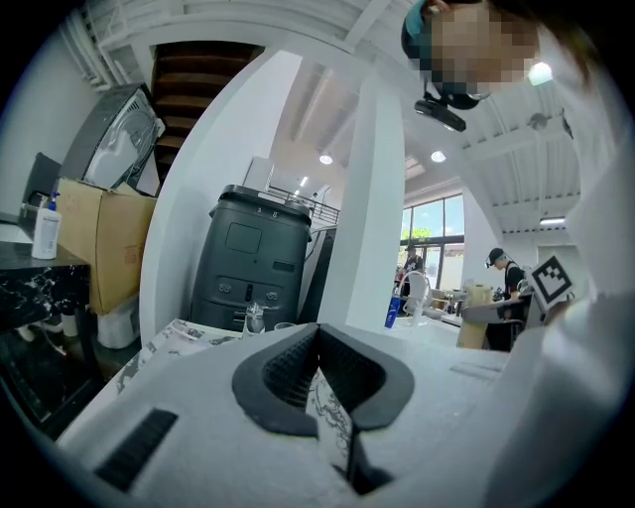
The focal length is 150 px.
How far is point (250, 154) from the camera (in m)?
1.45
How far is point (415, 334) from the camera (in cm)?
78.0
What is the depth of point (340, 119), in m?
4.01
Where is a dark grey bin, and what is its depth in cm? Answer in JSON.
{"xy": [252, 259], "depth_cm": 68.2}
